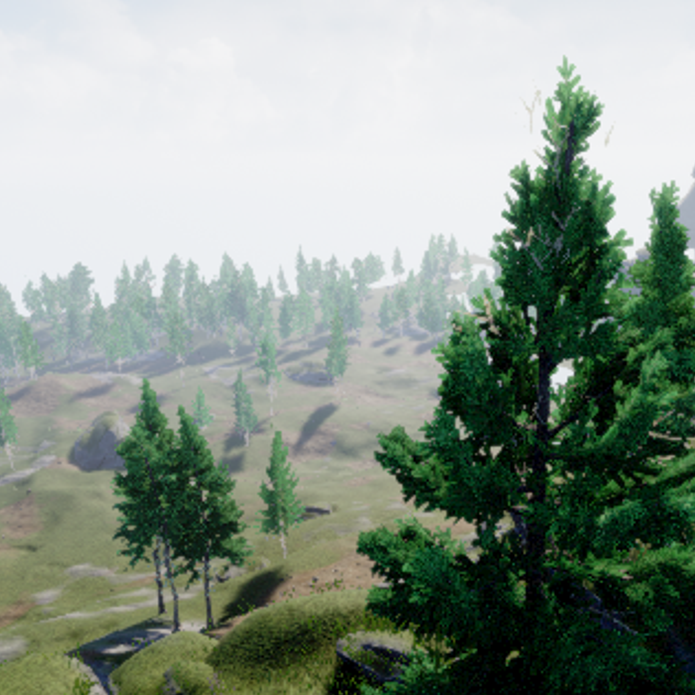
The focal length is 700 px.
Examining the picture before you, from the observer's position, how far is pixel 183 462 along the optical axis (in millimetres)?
40987

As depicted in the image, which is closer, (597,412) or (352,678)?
(597,412)

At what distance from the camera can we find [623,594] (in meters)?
8.09

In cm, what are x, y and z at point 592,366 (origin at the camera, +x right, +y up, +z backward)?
(326, -26, -901)

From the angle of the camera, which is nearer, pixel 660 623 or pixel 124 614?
pixel 660 623

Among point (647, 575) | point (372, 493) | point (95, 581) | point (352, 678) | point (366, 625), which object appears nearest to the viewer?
point (647, 575)

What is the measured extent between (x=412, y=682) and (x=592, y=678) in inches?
105

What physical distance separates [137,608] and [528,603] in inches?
1920

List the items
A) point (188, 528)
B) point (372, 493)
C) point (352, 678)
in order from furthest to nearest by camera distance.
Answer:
point (372, 493) > point (188, 528) > point (352, 678)

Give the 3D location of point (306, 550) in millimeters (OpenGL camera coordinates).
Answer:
(-2970, -16222, -54983)

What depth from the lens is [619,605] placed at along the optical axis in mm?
8075

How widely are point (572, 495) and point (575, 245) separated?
113 inches

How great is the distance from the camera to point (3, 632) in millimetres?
48785

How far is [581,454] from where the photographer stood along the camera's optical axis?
7713 millimetres

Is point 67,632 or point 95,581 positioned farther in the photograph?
point 95,581

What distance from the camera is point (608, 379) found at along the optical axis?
342 inches

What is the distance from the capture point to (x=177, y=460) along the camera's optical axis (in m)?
41.8

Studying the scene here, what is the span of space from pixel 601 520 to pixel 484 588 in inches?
74.7

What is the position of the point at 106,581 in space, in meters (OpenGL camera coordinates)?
(-20.34, -20.34, -61.24)

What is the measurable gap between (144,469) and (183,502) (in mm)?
3894

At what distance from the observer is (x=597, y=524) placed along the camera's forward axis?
698 centimetres

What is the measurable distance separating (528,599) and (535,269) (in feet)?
14.2

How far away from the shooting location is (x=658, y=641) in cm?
1495
